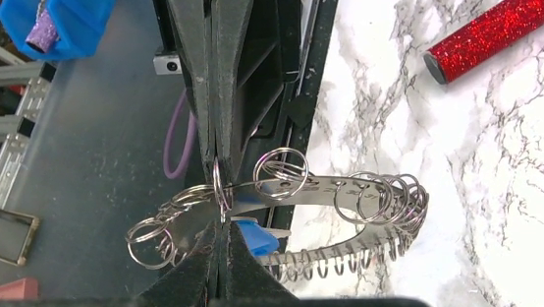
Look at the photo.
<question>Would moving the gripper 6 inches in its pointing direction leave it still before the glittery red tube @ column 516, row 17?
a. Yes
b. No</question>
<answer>a</answer>
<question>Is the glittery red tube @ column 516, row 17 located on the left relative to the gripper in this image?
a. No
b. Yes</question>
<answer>a</answer>
